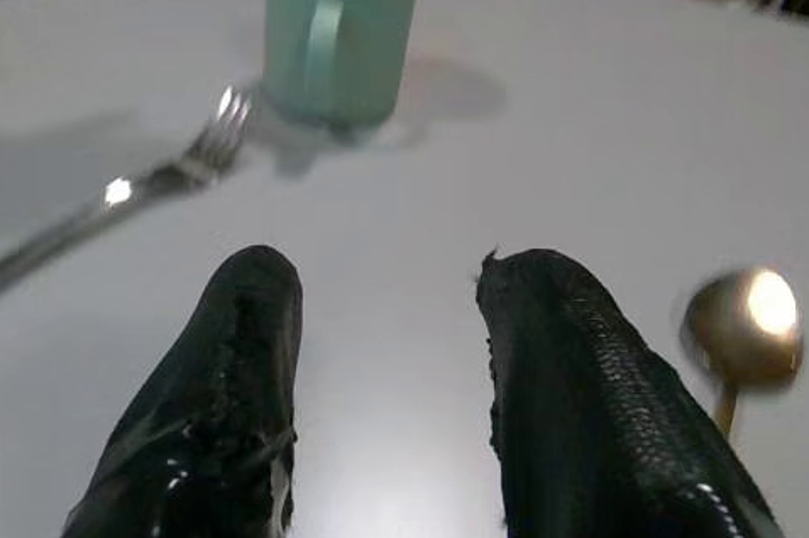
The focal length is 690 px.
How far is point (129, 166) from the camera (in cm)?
33.8
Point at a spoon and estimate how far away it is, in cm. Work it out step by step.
Pixel: (745, 322)
Endpoints: (722, 274), (769, 392)
Size in the image = sqrt((769 - 722)**2 + (392 - 274)**2) = 127 px
Real size ~ 5.1 cm
Distance from the camera = focal length * real size / size in the image = 690 * 5.1 / 127 = 27.7 cm
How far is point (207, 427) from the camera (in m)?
0.062
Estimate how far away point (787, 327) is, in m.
0.262
